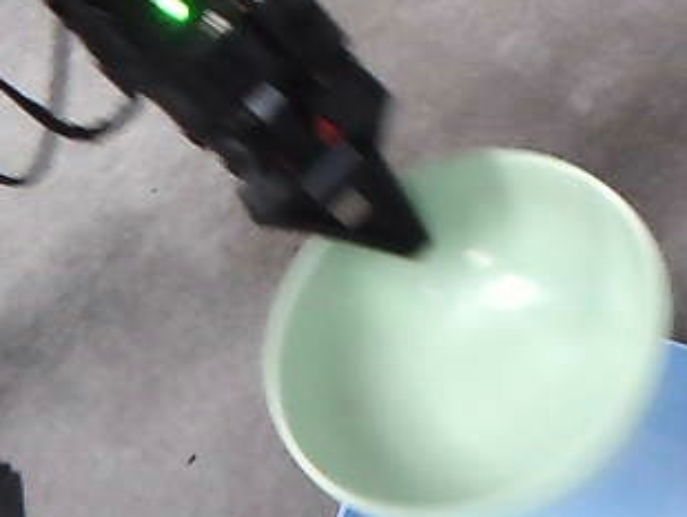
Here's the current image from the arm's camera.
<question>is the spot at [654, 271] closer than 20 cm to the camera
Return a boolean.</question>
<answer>false</answer>
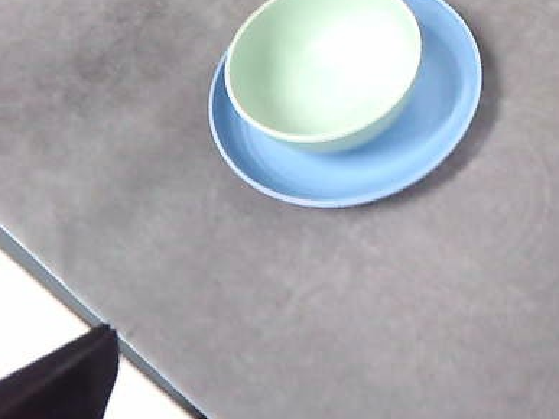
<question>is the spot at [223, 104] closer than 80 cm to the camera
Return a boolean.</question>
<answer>true</answer>
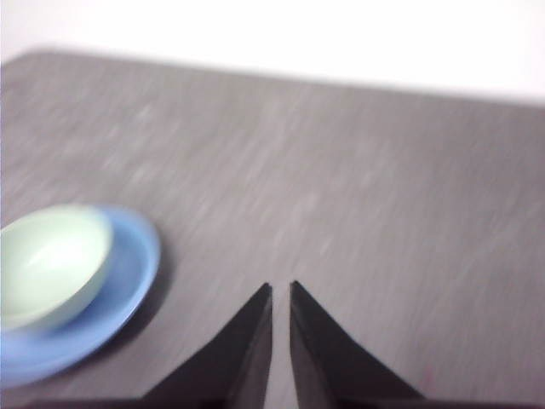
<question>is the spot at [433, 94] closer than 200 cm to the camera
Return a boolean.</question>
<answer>true</answer>
